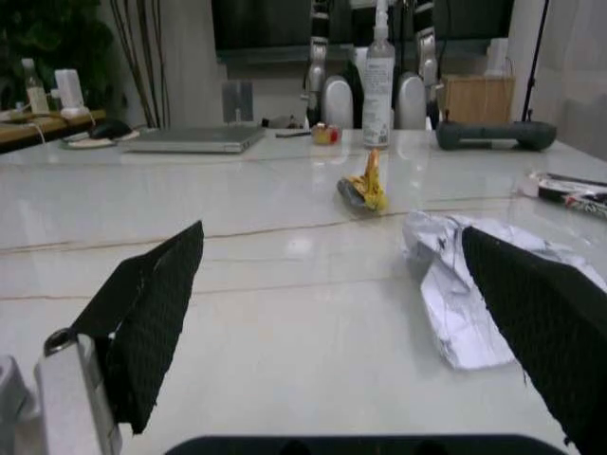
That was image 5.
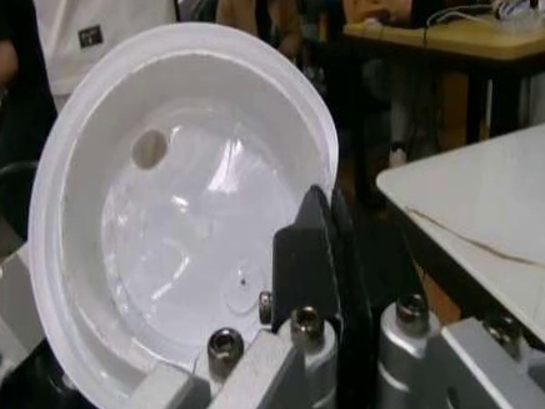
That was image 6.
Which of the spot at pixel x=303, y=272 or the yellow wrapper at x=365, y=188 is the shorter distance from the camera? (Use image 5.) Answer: spot at pixel x=303, y=272
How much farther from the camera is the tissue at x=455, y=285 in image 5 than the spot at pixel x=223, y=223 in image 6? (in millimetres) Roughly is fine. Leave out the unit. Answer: 58
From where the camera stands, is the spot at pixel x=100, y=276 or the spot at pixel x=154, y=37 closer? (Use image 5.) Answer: spot at pixel x=100, y=276
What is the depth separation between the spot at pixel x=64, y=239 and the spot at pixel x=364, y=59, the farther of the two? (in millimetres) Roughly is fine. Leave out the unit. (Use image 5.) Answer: 501
